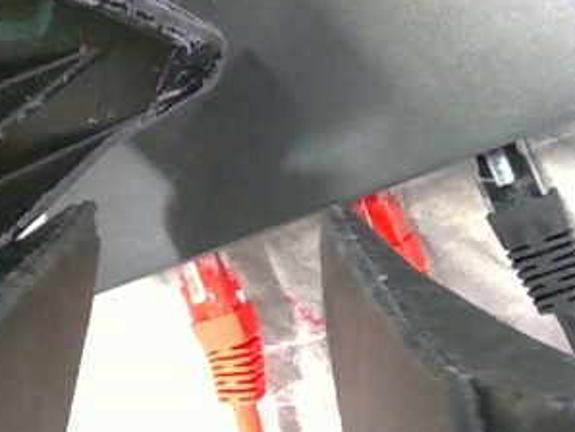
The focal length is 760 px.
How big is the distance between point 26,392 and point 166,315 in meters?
0.106

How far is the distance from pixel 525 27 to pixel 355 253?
55 millimetres

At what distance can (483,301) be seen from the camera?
6.82 inches

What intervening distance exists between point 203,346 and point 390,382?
10.4 centimetres

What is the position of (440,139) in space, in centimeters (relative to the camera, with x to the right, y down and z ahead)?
(2.9, -1.5, 14.4)

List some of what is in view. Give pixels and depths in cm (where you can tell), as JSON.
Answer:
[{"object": "black plug", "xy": [537, 220], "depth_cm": 14.9}, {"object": "red plug", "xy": [388, 230]}, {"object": "orange plug", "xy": [222, 317], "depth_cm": 17.8}]

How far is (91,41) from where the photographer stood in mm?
111

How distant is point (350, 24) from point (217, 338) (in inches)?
3.09

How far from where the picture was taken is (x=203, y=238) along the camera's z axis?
16.8cm

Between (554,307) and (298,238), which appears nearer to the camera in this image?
(554,307)

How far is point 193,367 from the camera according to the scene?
20.6cm

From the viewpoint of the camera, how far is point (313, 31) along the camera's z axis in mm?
150

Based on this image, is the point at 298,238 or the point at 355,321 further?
the point at 298,238

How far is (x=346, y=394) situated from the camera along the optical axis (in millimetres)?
115

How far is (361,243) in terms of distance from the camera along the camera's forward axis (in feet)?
0.390

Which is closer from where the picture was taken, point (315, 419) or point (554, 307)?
point (554, 307)

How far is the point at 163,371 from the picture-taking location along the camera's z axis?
0.210 m

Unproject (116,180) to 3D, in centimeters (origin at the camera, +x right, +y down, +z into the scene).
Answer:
(-4.0, -0.8, 17.4)
